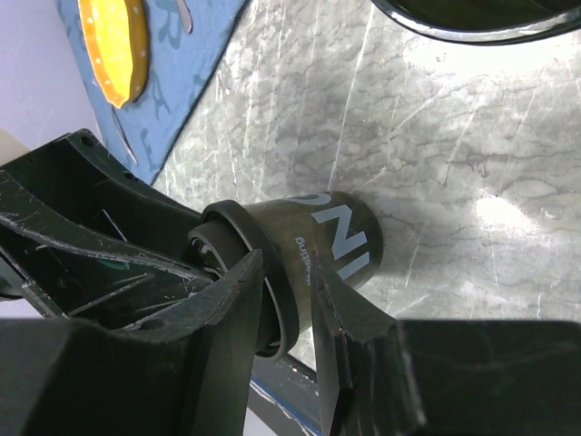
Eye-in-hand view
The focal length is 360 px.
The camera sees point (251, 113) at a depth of 11.9in.
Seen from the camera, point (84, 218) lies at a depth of 8.6in.
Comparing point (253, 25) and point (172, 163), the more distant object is point (172, 163).
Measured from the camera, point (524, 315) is 6.9in away.
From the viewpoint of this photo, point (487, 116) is 6.5in away.
